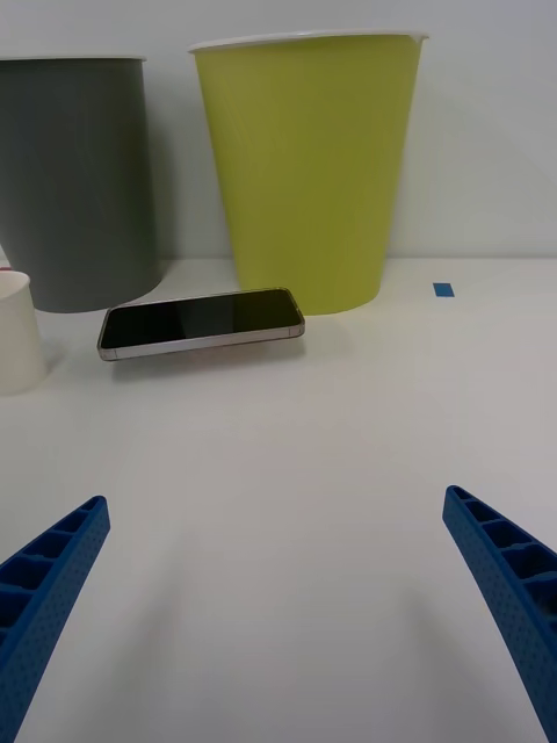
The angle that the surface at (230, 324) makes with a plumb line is 89 deg.
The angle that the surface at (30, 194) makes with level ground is 84 deg.
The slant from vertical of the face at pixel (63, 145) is 9 deg.
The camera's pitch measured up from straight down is 57 deg.
